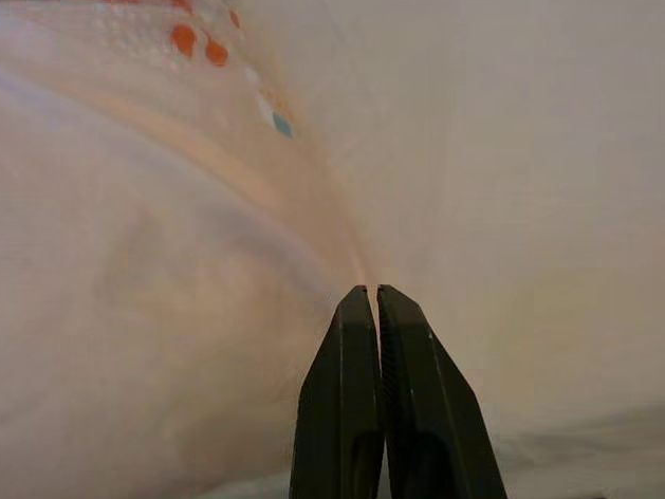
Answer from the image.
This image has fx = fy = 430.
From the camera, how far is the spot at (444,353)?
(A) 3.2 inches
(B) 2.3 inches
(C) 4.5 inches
A
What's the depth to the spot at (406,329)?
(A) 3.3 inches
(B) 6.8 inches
A
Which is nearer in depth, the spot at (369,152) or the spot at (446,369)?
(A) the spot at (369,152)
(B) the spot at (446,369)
B
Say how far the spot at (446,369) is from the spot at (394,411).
0.5 inches
